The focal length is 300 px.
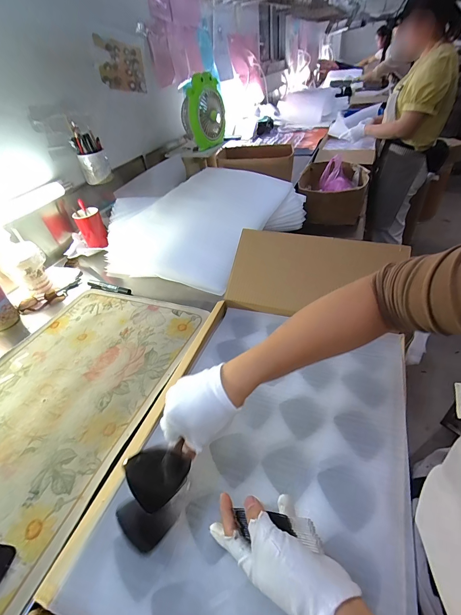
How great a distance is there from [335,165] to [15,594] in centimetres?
135.3

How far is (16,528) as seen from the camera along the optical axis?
0.391 m

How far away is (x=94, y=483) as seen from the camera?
1.391ft

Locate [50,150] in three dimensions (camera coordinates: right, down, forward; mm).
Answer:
(-557, -483, 915)

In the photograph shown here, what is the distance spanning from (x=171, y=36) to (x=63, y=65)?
0.738m

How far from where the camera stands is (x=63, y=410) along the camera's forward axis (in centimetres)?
52.0

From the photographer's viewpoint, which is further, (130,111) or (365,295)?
(130,111)

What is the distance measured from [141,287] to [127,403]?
0.399m

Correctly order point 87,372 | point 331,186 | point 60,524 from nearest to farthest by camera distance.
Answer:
point 60,524 → point 87,372 → point 331,186

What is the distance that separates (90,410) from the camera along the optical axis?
513 mm

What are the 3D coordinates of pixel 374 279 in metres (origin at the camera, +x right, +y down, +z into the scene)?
(0.167, -0.032, 0.344)

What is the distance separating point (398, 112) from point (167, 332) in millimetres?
1729

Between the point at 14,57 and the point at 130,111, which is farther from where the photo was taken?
the point at 130,111

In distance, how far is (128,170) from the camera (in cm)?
132.0

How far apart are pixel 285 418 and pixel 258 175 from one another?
882mm

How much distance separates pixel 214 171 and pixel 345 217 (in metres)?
0.556

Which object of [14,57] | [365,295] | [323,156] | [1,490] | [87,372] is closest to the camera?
[365,295]

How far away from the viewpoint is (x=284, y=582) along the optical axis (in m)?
0.258

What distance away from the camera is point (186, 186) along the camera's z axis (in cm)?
113.8

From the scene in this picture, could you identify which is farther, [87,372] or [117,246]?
[117,246]

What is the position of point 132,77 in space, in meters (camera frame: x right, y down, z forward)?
(-0.396, -0.930, 1.201)

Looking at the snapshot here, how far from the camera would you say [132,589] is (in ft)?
1.118

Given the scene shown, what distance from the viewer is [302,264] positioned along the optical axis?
2.163 feet
